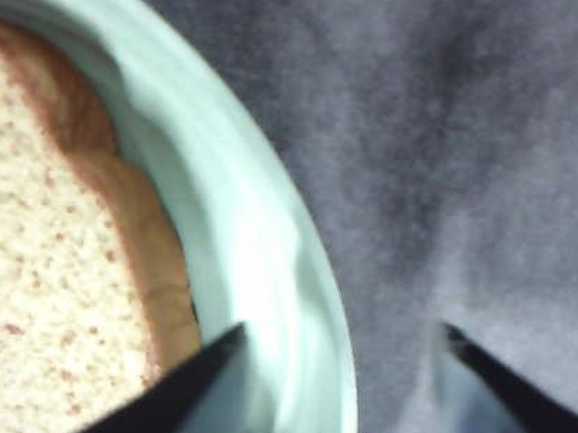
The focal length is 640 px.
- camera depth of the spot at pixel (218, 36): 5.5 inches
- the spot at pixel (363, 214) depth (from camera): 5.7 inches
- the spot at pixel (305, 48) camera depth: 5.3 inches
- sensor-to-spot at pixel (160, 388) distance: 4.0 inches
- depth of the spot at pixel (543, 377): 5.7 inches
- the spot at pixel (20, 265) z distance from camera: 5.9 inches
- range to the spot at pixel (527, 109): 4.9 inches
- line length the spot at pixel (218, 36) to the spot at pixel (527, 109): 2.6 inches
